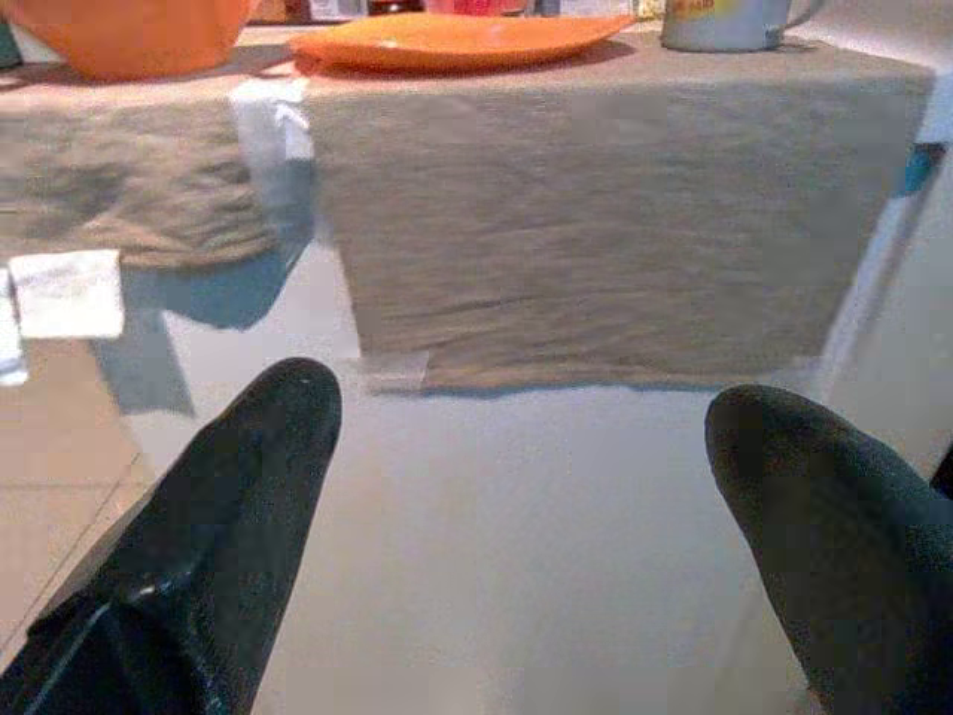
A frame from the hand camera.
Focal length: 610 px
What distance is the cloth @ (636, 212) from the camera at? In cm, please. I'd estimate 33.8 cm.
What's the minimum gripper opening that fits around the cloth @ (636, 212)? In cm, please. 22.0 cm
